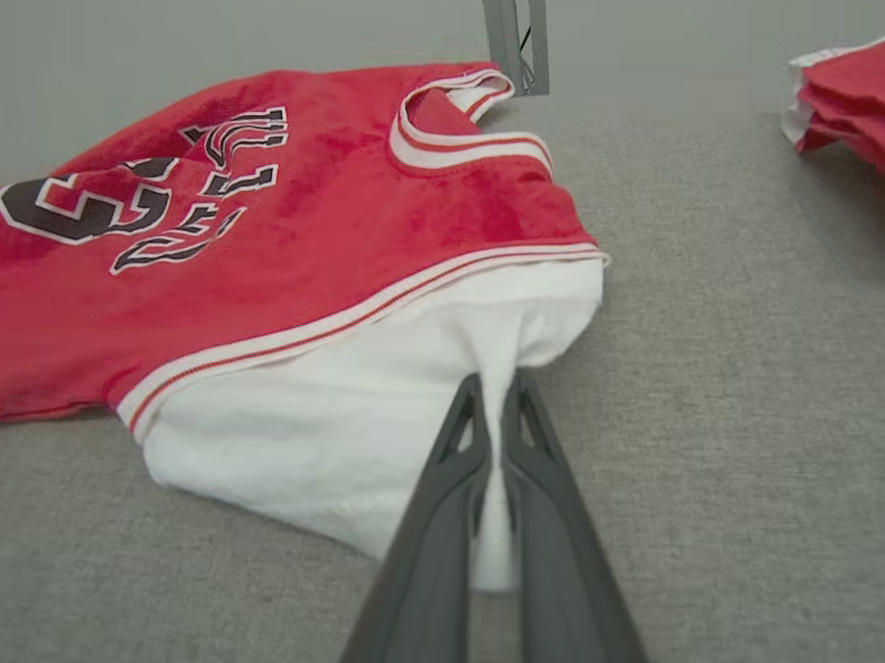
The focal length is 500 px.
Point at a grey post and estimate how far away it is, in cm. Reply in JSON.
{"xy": [509, 13], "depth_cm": 55.8}
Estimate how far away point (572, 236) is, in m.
0.174
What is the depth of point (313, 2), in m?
0.561
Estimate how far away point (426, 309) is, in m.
0.150
